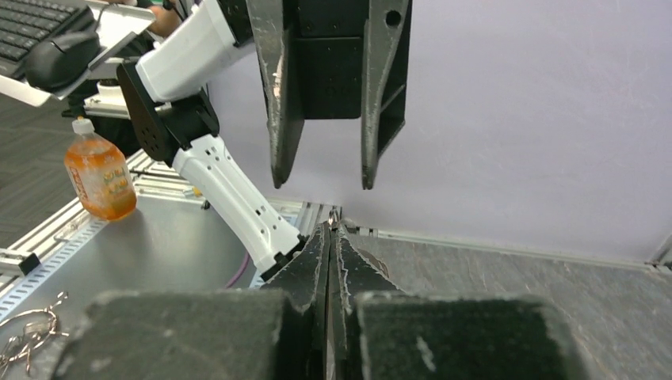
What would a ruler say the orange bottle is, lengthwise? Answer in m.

0.21

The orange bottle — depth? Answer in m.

0.64

